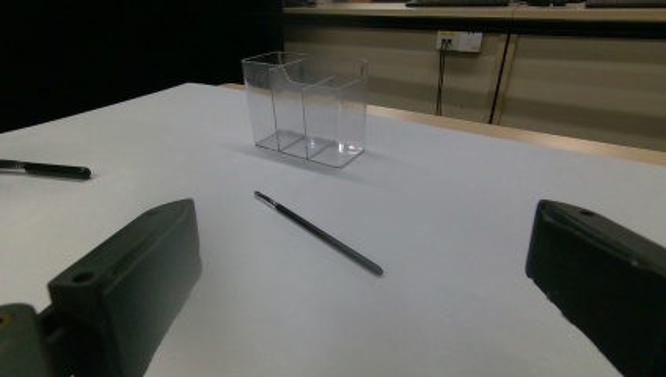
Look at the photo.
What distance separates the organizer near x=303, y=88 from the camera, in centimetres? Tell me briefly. 33.2 cm or so.
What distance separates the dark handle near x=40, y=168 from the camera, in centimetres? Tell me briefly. 35.6 cm or so.
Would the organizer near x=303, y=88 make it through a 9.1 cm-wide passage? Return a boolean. false
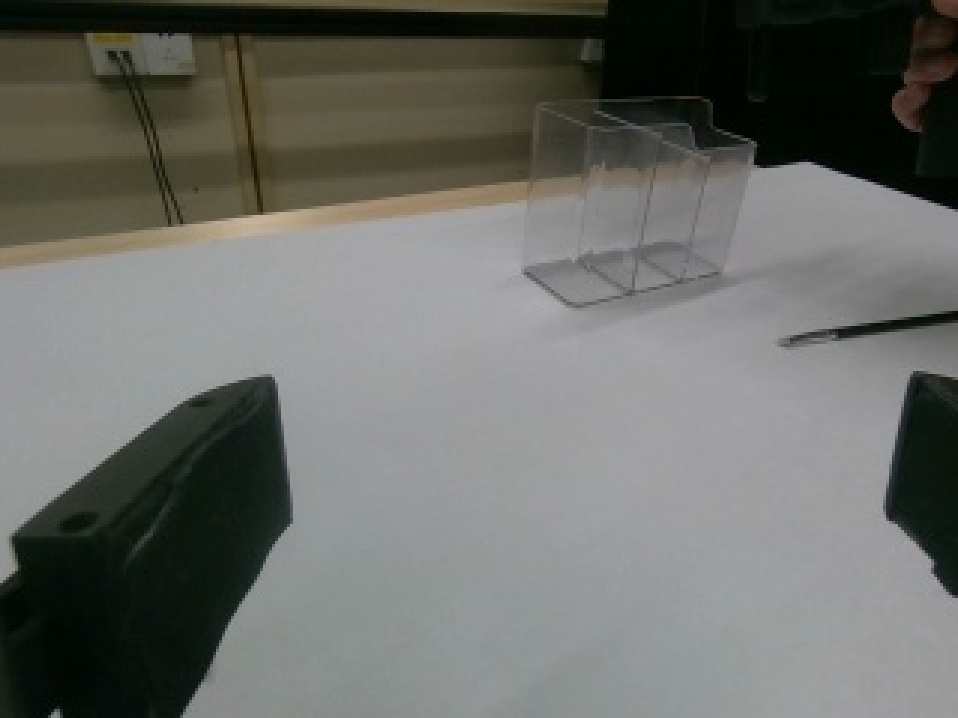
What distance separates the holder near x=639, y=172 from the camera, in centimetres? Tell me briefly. 34.2 cm or so.
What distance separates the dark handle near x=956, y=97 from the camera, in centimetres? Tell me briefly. 33.4 cm or so.
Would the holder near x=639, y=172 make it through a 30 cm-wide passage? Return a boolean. true
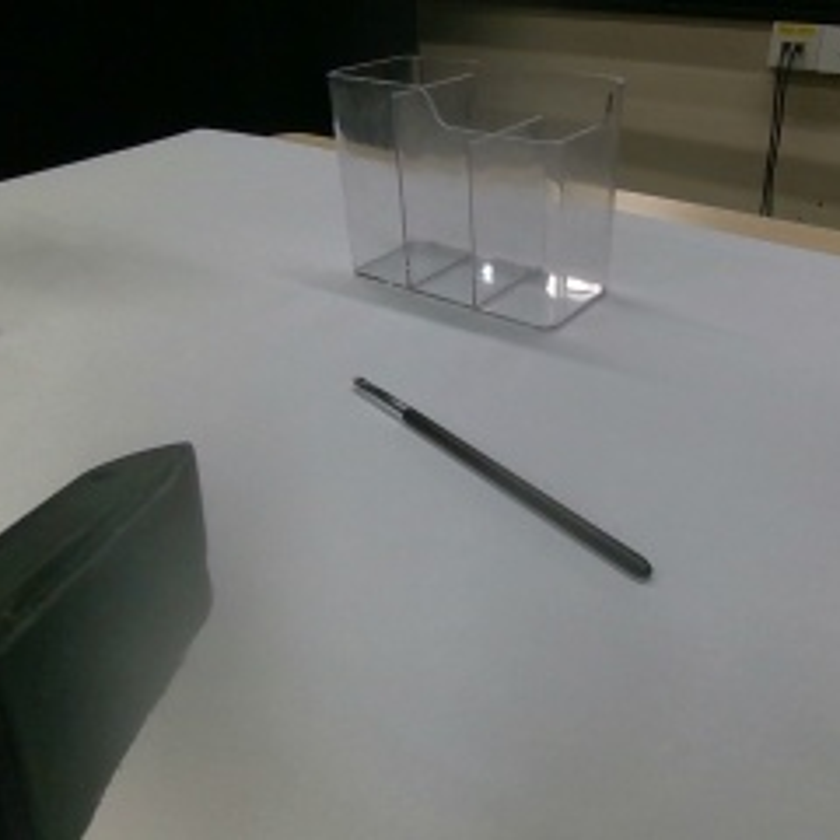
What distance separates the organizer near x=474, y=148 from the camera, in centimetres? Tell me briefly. 31.9 cm or so.
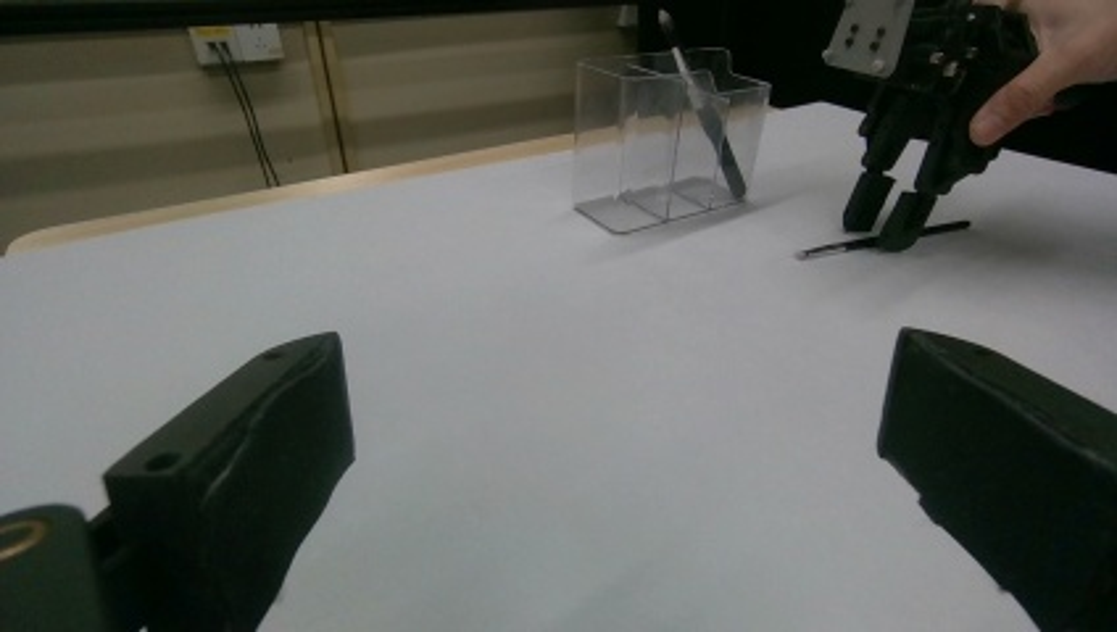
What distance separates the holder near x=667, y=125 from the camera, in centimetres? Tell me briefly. 35.5 cm or so.
